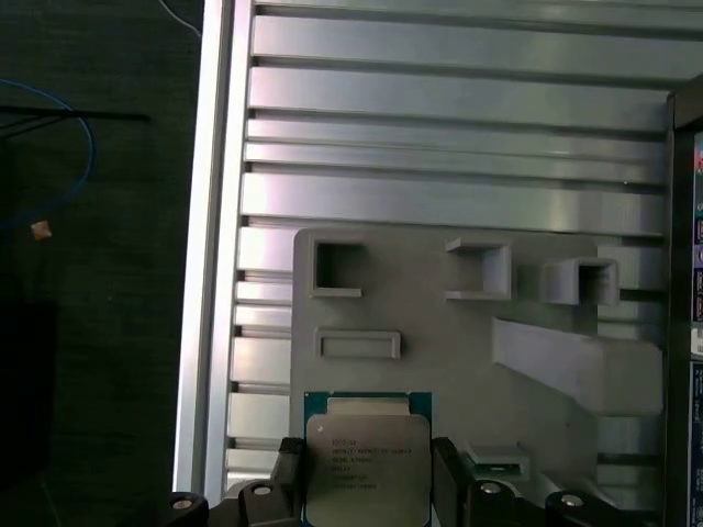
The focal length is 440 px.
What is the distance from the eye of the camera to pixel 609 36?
321 millimetres

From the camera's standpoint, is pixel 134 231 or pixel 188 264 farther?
pixel 134 231

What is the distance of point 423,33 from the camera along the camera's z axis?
320 millimetres

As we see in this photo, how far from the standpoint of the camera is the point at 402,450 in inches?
5.47

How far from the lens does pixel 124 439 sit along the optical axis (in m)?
1.12

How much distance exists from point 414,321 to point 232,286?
13.2 cm

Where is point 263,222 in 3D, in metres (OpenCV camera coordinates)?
(-0.065, -0.034, 0.319)

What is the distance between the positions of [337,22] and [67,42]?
1220 mm

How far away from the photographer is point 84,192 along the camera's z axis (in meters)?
1.15

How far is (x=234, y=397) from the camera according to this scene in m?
0.31

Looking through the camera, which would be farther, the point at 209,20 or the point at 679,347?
the point at 209,20

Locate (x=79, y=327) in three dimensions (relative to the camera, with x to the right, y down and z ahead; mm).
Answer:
(-720, 155, 1137)

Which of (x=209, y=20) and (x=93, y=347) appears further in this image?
(x=93, y=347)

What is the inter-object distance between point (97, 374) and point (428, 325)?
1123 millimetres

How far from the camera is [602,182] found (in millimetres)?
318

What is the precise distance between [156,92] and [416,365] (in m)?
1.16

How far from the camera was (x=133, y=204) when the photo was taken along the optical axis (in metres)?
1.15
